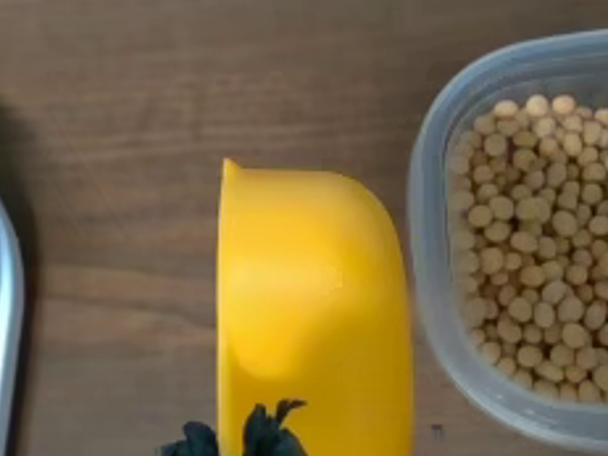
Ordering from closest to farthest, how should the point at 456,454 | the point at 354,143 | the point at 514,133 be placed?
the point at 514,133 < the point at 456,454 < the point at 354,143

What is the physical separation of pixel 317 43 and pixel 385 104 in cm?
4.0

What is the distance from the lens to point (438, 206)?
0.25 m

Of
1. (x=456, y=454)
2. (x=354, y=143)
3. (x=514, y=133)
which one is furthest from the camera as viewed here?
(x=354, y=143)

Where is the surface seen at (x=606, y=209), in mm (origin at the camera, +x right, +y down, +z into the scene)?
(88, -6, 262)

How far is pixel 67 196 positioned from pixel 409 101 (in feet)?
0.47

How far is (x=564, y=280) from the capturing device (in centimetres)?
25.2

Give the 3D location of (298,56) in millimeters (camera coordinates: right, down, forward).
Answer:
(-3, -71, 354)

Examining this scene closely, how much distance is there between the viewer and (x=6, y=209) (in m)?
0.34

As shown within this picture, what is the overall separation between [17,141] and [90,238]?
0.195 feet

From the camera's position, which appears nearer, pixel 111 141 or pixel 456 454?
pixel 456 454

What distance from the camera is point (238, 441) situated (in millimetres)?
87

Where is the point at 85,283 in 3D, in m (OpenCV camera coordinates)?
(-0.086, 0.022, 0.330)

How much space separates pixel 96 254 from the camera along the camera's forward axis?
1.093ft

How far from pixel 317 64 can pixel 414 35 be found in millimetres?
41

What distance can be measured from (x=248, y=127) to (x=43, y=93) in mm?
94

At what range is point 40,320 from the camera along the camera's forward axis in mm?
326

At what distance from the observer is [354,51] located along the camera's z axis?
1.152 feet

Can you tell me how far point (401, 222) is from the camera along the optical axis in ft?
1.06

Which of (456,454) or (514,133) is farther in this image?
(456,454)

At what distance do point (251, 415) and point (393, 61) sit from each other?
10.65 inches

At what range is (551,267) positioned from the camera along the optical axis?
253mm
